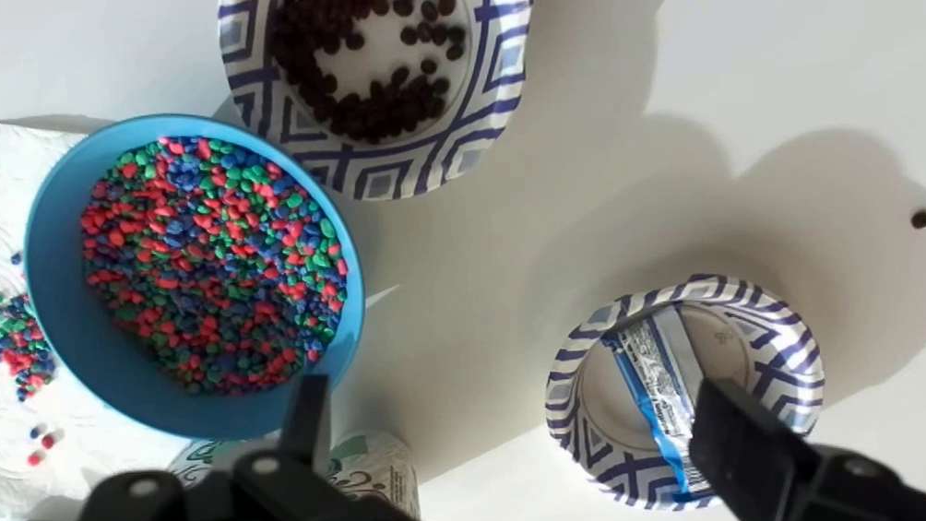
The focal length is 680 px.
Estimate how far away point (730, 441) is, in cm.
14.3
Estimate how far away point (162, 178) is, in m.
0.350
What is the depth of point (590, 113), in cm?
35.9
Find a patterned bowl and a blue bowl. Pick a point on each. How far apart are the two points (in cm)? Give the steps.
Patterned bowl: pixel (396, 169), depth ≈ 35.1 cm
Blue bowl: pixel (104, 358), depth ≈ 38.3 cm
Gap in the image plane ≈ 19.2 cm
Depth gap = 38.3 - 35.1 = 3.2 cm
Distance = sqrt(gap in the image plane^2 + depth gap^2) = sqrt(19.2^2 + 3.2^2) = 19.5 cm
